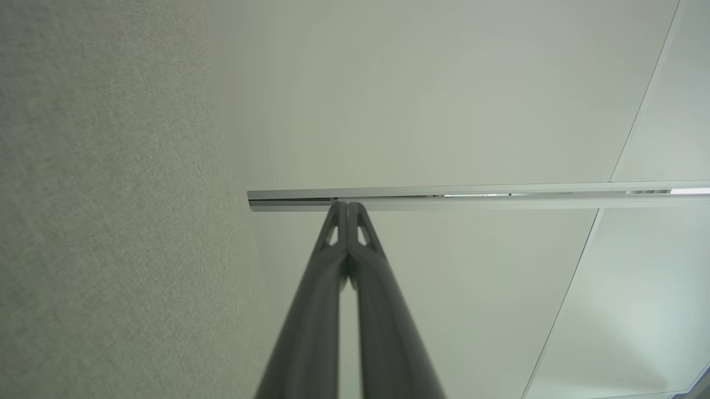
Input: Not the pixel distance, the real one: how far is point <83, 280> from point <188, 316>?
[A] 10.9 centimeters
[B] 5.9 centimeters
Output: [A]
Input: Not the pixel distance, the real one: how far is point <166, 136> from point <163, 223>?
[A] 7.3 centimeters
[B] 12.1 centimeters
Output: [A]
Input: Not the pixel distance, the real one: how far is point <628, 302> from point <275, 78>?
[A] 120.1 centimeters
[B] 65.2 centimeters
Output: [A]
Input: Figure out whether point <188, 316> or point <83, 280> is nearer the camera.
[A] point <188, 316>
[B] point <83, 280>
Output: [B]
Input: Could you estimate how much farther point <275, 78> is from the camera than point <166, 136>?
[A] 77.7 centimeters
[B] 37.8 centimeters
Output: [B]
